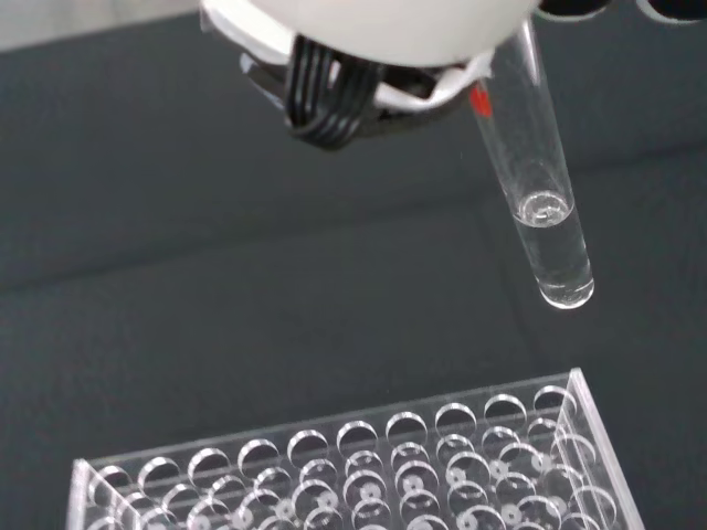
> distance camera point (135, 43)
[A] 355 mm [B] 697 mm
B
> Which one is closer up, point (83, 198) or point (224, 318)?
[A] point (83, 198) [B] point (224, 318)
B
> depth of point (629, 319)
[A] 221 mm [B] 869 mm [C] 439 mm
C
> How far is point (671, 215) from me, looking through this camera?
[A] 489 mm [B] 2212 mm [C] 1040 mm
A
